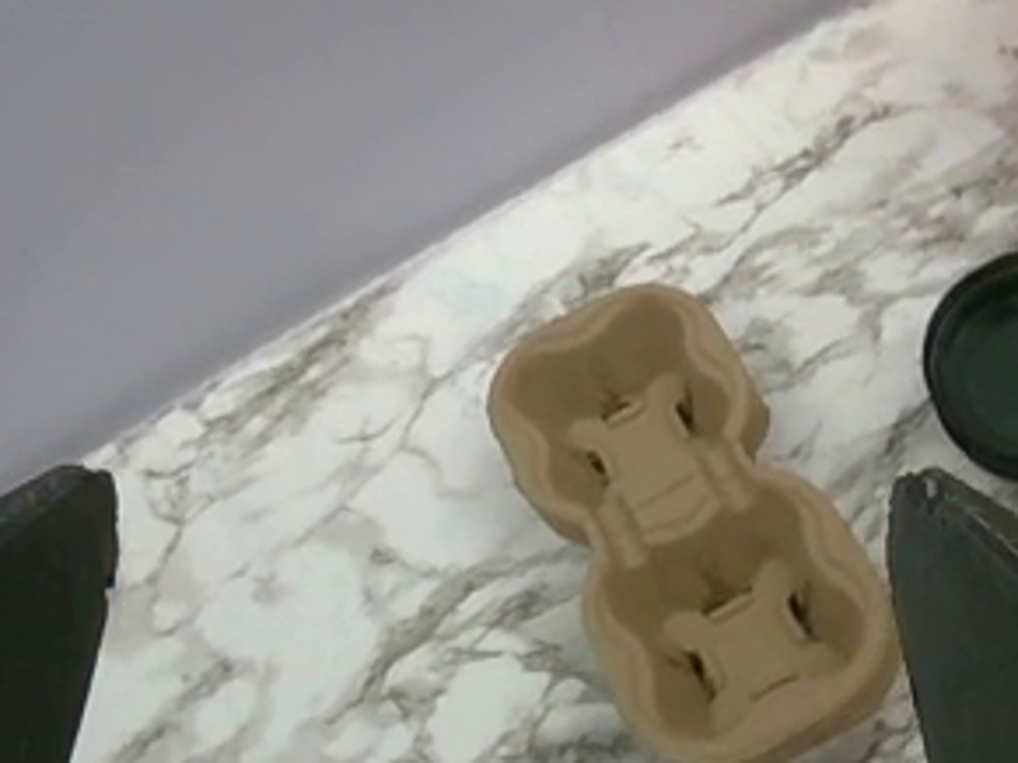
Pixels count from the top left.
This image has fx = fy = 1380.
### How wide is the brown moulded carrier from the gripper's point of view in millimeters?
90

